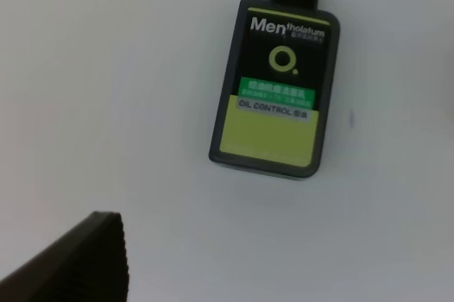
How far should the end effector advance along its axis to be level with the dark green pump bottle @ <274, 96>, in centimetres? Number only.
17.4

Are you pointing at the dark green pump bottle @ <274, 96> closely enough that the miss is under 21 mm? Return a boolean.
false

